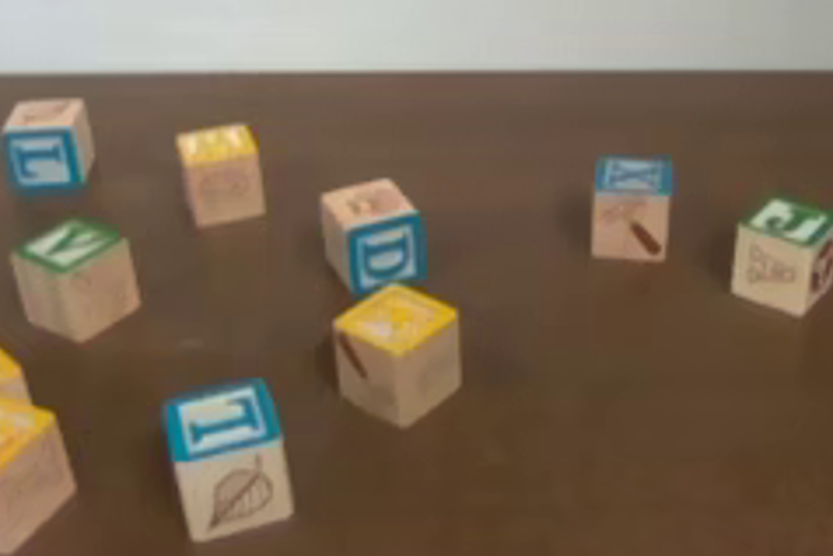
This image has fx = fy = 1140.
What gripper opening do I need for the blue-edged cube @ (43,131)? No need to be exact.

approx. 4 cm

